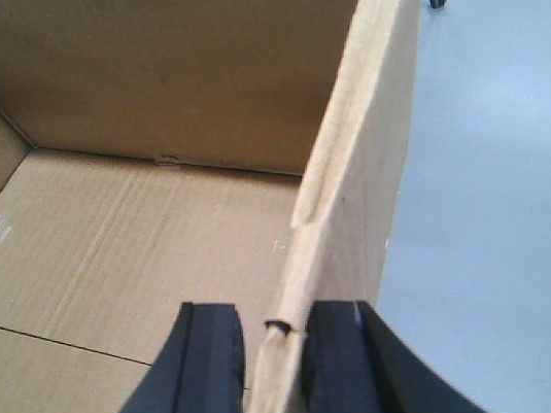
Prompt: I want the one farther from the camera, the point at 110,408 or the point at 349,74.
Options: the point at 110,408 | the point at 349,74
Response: the point at 110,408

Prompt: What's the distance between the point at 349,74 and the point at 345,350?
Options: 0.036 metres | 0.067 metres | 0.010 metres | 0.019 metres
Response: 0.067 metres

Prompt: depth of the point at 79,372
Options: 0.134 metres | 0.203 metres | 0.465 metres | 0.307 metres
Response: 0.307 metres

